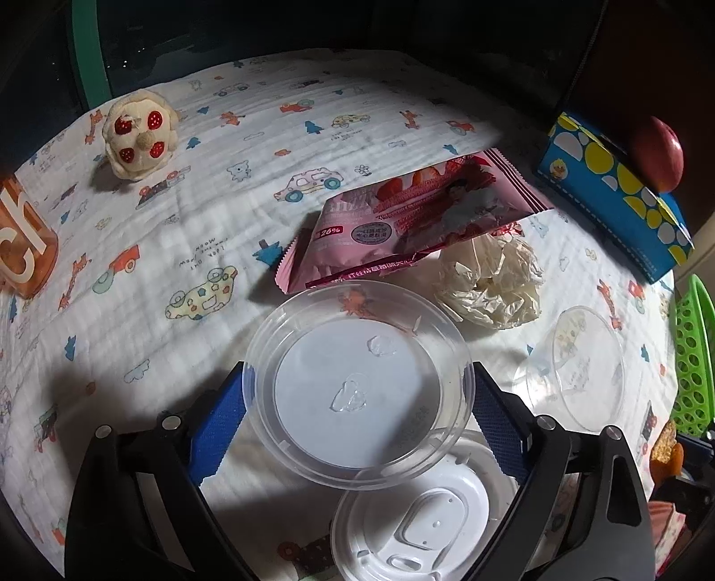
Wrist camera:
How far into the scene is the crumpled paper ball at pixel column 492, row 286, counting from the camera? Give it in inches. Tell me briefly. About 4.9 in from the camera.
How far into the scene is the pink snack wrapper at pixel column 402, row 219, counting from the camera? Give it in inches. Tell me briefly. About 5.1 in from the camera.
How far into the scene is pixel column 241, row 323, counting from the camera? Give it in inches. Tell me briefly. About 5.3 in from the camera.
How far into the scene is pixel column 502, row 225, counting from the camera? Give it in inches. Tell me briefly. About 3.8 in from the camera.
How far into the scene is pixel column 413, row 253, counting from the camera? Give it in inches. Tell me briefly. About 4.7 in from the camera.
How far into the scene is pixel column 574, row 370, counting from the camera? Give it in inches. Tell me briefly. About 5.4 in from the camera.
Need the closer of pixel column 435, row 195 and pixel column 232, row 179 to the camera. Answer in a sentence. Pixel column 435, row 195 is closer to the camera.
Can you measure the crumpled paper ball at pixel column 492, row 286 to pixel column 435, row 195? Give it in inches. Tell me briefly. Looks like 2.1 in.
